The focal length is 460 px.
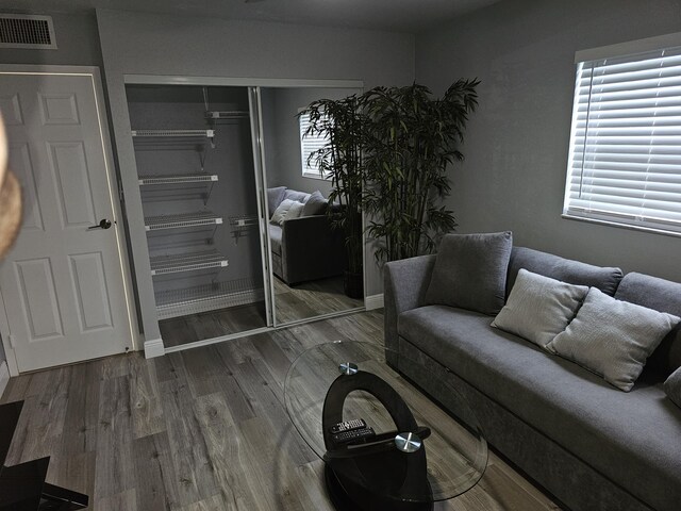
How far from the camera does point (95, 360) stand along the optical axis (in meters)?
3.43

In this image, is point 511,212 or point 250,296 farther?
point 250,296

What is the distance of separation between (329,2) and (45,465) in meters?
2.91

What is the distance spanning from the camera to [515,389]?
210cm

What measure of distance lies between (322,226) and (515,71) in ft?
7.21

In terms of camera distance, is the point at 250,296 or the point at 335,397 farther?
the point at 250,296

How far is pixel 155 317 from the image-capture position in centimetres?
342

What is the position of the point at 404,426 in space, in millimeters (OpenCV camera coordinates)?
(276, 732, 1962)

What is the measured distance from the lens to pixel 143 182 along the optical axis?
3549mm

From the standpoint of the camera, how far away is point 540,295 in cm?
243

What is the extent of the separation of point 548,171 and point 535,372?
1.44 metres

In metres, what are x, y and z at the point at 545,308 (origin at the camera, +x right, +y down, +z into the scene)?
(1.06, 0.27, 2.38)

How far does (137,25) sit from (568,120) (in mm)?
2818

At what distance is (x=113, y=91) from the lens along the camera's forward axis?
3023mm

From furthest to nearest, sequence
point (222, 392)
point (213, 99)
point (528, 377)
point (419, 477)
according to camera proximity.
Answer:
point (213, 99), point (222, 392), point (528, 377), point (419, 477)

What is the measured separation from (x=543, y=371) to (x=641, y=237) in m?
1.00

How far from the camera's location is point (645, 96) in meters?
2.41

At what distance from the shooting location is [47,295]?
128 inches

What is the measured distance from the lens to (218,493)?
2.11 metres

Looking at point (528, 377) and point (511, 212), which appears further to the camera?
point (511, 212)

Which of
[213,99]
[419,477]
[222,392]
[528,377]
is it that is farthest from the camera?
[213,99]

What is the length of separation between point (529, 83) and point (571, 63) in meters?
0.31

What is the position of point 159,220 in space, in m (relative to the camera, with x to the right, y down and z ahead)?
(-1.54, -0.29, 3.90)
